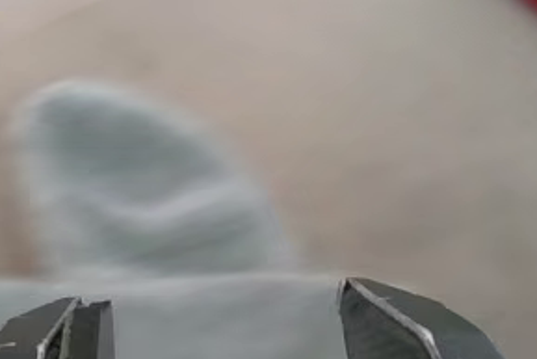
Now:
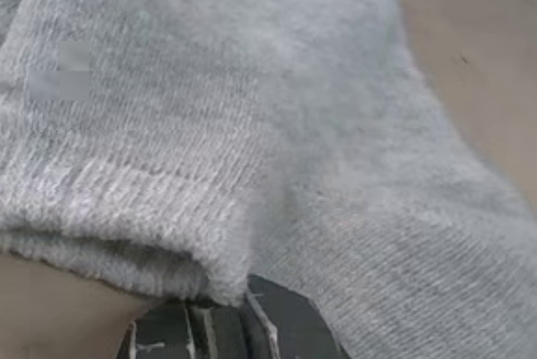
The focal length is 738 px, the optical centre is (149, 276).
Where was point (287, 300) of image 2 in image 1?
on the gripper
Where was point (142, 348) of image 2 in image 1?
on the gripper
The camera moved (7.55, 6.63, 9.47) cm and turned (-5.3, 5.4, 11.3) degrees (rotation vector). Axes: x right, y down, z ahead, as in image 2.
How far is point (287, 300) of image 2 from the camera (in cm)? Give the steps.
Same point in image 1: it moves with the camera, so can't triangulate
Estimated depth ≈ 8.6 cm
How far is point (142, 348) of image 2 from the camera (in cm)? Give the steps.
Same point in image 1: it moves with the camera, so can't triangulate
Estimated depth ≈ 8.1 cm
